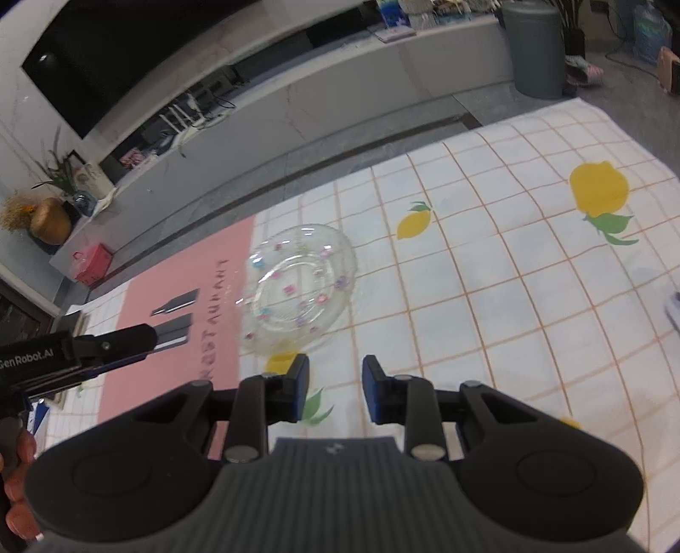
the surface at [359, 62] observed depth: 1.035 m
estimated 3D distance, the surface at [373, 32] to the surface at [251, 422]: 1.621 m
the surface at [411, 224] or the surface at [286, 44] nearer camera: the surface at [411, 224]
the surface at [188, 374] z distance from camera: 0.322 m
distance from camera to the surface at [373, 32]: 1.125 m
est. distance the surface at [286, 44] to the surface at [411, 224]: 1.421 m
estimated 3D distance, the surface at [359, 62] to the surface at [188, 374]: 1.244 m
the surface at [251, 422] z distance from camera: 0.067 m
